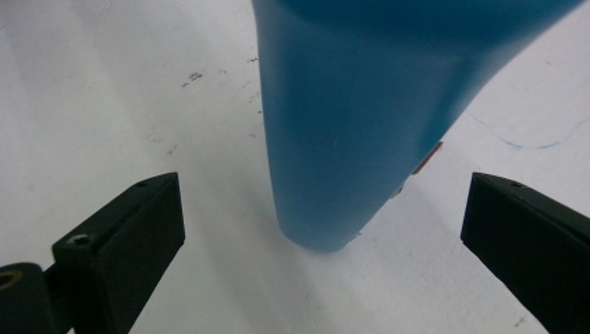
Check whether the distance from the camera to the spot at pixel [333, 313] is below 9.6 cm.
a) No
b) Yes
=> a) No
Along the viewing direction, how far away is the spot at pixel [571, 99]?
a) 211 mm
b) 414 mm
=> a) 211 mm
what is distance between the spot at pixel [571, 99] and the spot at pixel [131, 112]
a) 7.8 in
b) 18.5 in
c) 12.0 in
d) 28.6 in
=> c) 12.0 in
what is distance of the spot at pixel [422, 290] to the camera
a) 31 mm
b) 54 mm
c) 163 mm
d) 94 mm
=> c) 163 mm
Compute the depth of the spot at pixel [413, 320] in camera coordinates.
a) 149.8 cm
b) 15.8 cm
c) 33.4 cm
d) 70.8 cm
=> b) 15.8 cm
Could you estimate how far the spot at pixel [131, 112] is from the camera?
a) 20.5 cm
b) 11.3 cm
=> a) 20.5 cm
